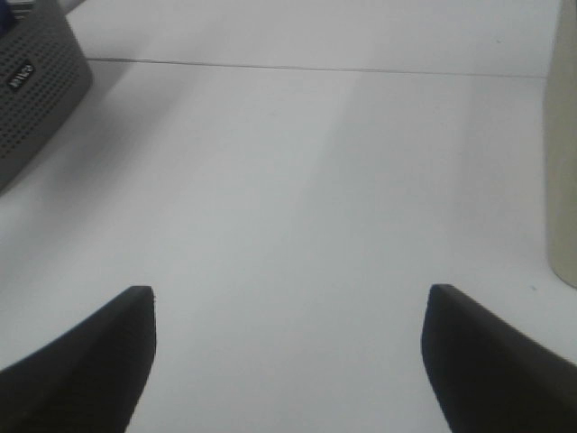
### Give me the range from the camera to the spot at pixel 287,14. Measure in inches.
approximately 32.8 inches

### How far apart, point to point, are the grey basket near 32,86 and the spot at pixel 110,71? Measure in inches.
approximately 6.4 inches

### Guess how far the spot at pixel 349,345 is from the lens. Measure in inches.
approximately 15.4 inches

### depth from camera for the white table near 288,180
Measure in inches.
approximately 21.4 inches

